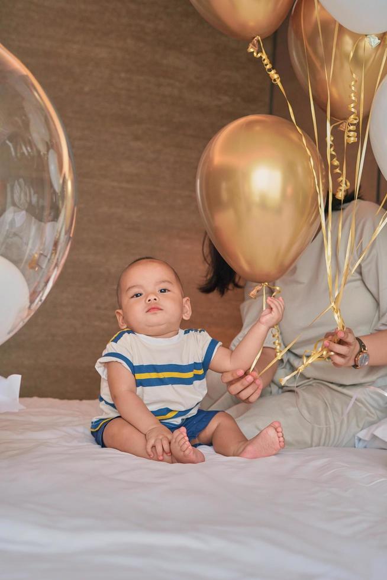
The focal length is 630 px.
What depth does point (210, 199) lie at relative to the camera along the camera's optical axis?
4.26 feet

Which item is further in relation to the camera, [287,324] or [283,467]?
[287,324]

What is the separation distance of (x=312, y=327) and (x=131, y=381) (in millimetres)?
604

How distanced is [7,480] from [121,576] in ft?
1.26

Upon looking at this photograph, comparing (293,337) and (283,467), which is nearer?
(283,467)

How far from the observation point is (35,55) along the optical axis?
351cm

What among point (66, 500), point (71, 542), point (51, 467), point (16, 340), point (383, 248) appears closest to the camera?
point (71, 542)

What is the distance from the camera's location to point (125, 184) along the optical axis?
3.64m

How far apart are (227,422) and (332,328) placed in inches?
19.9

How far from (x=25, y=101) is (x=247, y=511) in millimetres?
663

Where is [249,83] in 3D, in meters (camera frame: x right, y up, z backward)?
(0.35, 1.28, -3.89)

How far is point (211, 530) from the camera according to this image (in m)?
0.80

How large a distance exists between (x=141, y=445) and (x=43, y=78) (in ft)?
9.09

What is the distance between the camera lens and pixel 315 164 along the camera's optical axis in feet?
4.30

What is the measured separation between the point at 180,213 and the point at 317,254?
1.94 metres

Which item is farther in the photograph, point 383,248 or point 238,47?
point 238,47

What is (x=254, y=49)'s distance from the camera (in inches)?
54.6

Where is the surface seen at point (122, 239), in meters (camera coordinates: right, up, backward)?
(-0.41, 0.29, -3.62)

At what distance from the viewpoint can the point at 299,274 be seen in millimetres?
1881

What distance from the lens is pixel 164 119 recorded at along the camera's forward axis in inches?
146

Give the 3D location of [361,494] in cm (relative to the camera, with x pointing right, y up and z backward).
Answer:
(28, -34, -104)

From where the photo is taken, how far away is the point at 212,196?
1.29m

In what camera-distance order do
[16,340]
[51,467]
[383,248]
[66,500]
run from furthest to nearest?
[16,340]
[383,248]
[51,467]
[66,500]
